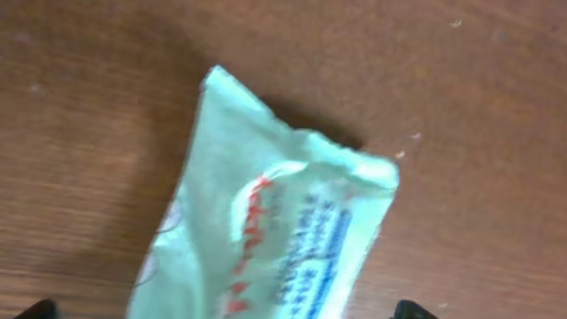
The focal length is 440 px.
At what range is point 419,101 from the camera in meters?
0.19

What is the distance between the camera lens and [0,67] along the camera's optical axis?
0.12 meters

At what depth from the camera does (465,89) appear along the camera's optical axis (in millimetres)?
203

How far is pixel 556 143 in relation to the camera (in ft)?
0.76

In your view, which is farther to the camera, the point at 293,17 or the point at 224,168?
the point at 293,17

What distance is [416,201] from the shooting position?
0.642 feet

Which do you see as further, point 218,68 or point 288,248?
point 218,68

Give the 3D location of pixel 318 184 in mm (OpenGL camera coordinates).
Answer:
(9, -7, -124)

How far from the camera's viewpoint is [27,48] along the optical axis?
12.5 cm

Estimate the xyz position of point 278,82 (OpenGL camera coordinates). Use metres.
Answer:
(-0.002, 0.028, -0.164)

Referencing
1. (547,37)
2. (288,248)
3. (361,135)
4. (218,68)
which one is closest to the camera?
(288,248)

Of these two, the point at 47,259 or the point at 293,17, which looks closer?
the point at 47,259

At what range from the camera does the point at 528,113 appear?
0.725 feet

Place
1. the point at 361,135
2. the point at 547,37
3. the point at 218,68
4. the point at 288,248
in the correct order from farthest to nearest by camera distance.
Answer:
the point at 547,37, the point at 361,135, the point at 218,68, the point at 288,248

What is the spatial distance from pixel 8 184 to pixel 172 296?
0.201 feet

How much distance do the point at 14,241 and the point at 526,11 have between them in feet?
0.76

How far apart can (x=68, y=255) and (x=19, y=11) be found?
0.08 m

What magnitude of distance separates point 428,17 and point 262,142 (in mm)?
104

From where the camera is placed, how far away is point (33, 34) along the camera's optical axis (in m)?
0.13

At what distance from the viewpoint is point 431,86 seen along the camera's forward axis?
195 millimetres

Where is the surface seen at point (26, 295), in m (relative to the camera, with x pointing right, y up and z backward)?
(-0.082, -0.043, -0.130)

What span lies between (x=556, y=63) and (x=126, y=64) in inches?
7.85

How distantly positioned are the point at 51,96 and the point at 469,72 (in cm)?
17.0
